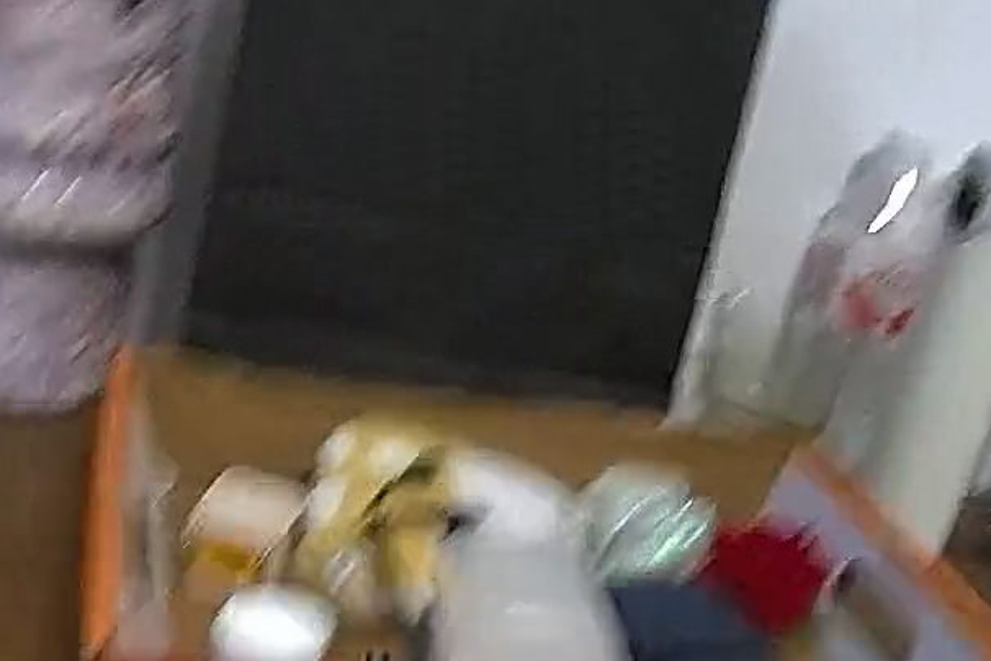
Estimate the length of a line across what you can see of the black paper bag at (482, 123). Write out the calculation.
Physical size ≈ 24.6 cm
Edge pixels: (227, 55), (726, 188)
Size in pixels = √((726 - 227)² + (188 - 55)²) = 516 px
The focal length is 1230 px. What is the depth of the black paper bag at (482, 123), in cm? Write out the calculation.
Depth = focal length × physical size / size in pixels = 1230 × 24.6 / 516 = 58.6 cm
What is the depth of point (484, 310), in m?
0.59
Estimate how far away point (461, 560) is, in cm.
46.4
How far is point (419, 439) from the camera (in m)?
0.52
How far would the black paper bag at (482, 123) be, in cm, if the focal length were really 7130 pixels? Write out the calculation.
Depth = focal length × physical size / size in pixels = 7130 × 24.6 / 516 = 339.9 cm
